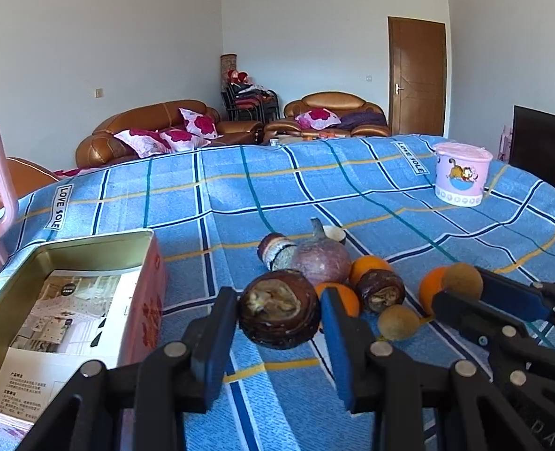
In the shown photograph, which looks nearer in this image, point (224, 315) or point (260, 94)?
point (224, 315)

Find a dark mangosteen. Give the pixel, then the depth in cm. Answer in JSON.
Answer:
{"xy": [279, 309], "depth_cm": 11.2}

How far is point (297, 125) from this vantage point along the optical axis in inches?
130.83

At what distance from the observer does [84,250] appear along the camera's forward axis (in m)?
0.245

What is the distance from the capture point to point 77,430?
0.041 metres

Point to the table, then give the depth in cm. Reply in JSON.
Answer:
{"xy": [268, 418], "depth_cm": 13.2}

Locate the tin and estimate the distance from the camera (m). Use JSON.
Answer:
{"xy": [52, 315], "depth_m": 0.198}

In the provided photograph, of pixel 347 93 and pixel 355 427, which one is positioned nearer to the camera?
pixel 355 427

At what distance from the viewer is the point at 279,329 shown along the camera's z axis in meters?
0.110

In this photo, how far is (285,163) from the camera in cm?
45.2

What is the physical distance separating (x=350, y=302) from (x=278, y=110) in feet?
13.825

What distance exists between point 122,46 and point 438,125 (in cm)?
429.5

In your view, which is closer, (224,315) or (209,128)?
(224,315)

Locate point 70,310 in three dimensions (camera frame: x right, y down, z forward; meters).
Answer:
(-0.193, 0.080, 0.207)

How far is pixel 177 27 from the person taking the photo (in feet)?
9.458

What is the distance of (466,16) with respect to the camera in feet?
7.830

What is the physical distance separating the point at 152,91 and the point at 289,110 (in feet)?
6.055

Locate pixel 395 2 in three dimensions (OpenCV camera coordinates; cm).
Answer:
(173.1, -325.5, 298.4)

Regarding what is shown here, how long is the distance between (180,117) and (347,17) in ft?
9.277

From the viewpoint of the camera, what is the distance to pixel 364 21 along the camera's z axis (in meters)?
3.263
